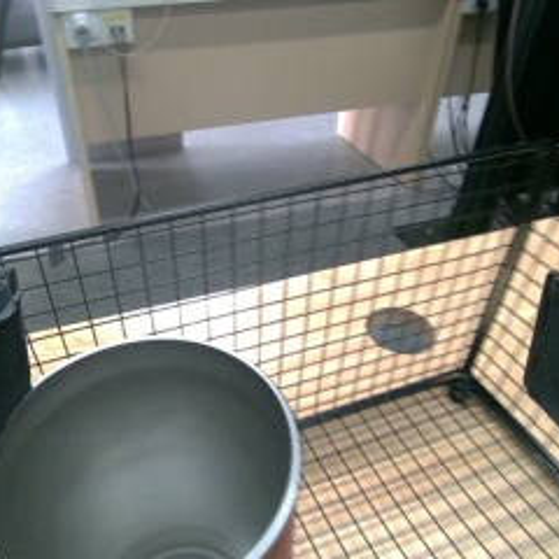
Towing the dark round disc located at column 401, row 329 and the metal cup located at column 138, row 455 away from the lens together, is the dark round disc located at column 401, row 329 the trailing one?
no

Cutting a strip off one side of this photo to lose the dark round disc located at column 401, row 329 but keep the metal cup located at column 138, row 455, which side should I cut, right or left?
right

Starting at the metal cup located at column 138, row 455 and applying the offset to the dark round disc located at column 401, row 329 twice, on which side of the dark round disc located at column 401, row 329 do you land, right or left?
right

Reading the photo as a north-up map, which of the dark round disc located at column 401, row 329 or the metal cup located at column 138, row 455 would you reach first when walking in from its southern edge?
the metal cup

